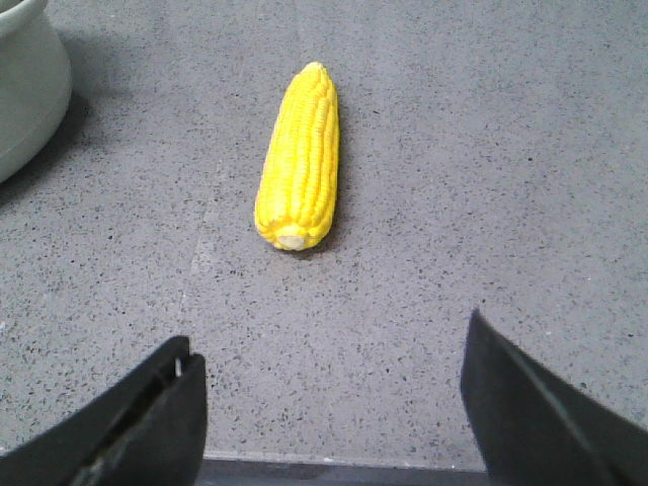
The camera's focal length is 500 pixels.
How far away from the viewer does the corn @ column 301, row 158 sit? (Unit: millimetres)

323 millimetres.

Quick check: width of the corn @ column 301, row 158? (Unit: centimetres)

4.9 centimetres.

